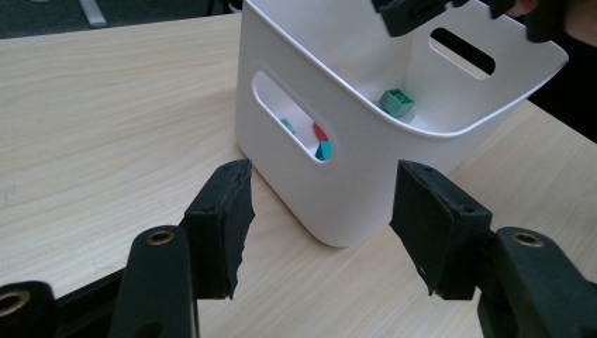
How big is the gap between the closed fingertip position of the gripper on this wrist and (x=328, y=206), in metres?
0.10

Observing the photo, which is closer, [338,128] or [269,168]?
[338,128]

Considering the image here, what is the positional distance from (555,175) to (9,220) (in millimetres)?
588

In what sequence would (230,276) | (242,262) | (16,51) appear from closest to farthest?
(230,276) < (242,262) < (16,51)

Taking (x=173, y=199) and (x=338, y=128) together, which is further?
(x=173, y=199)

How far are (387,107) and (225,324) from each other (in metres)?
0.31

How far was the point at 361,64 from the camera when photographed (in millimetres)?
384

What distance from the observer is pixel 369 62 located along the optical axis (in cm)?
38.9

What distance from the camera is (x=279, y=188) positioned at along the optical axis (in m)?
0.26

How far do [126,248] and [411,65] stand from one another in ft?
1.22

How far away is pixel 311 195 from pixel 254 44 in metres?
0.11

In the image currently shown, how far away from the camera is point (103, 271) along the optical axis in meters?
0.21

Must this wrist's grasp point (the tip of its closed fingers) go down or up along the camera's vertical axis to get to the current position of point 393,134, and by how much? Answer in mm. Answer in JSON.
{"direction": "up", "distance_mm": 24}

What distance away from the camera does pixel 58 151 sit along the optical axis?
0.26m

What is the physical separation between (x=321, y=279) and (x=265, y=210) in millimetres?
76

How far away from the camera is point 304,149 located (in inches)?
8.19

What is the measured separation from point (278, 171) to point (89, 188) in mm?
155

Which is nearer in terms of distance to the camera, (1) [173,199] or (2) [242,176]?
(2) [242,176]

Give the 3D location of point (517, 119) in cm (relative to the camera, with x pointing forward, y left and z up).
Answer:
(48.6, -35.1, 8.0)

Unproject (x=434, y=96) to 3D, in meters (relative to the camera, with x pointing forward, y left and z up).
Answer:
(0.379, -0.169, 0.090)

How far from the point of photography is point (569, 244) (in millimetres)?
332

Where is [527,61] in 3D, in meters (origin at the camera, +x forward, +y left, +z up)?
(0.297, -0.224, 0.105)

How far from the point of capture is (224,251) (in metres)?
0.07

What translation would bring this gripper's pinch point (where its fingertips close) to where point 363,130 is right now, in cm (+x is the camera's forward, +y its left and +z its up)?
(4.6, -2.5, 2.8)

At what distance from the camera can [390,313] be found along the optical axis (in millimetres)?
238

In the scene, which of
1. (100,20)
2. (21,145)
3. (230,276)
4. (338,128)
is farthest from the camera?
(100,20)

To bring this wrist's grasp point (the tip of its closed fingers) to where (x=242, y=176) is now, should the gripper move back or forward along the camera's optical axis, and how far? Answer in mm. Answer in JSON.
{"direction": "back", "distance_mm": 22}
